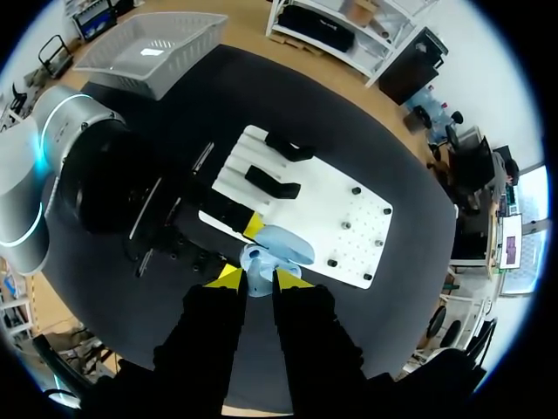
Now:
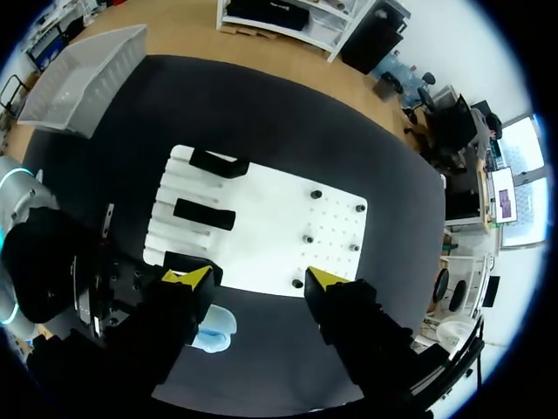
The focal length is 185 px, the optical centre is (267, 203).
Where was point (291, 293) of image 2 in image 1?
[324, 271]
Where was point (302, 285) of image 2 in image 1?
[336, 264]
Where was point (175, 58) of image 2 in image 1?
[249, 54]
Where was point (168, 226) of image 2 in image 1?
[232, 189]
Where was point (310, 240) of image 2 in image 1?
[347, 227]
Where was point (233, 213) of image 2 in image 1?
[298, 185]
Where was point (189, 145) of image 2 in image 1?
[261, 127]
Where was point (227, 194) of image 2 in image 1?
[288, 173]
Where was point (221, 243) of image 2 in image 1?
[279, 213]
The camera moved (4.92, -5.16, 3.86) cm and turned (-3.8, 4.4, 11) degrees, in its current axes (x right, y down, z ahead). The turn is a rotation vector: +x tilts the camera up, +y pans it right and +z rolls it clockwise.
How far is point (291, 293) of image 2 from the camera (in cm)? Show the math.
In image 1: (324, 271)
Lens distortion: too large to triangulate
Estimated depth ≈ 22.3 cm
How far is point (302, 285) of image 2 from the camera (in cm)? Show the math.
In image 1: (336, 264)
Lens distortion: too large to triangulate
Estimated depth ≈ 21.7 cm
